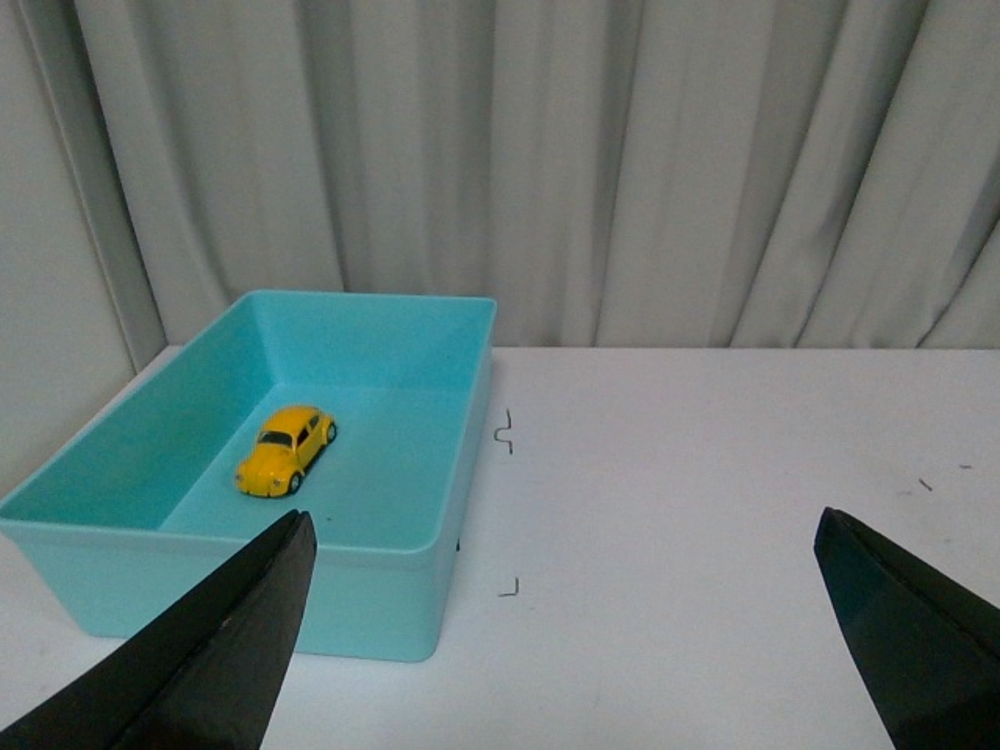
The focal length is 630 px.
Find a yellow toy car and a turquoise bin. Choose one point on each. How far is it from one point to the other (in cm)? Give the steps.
Yellow toy car: at (297, 433), depth ≈ 48.3 cm
Turquoise bin: at (133, 511), depth ≈ 41.2 cm
Difference in the image plane ≈ 9.9 cm
Depth difference = 48.3 − 41.2 = 7.1 cm
Total distance = √(difference in the image plane² + depth difference²) = √(9.9² + 7.1²) = 12.2 cm
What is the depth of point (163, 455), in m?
0.445
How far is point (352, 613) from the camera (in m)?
0.334
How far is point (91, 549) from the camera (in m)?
0.322
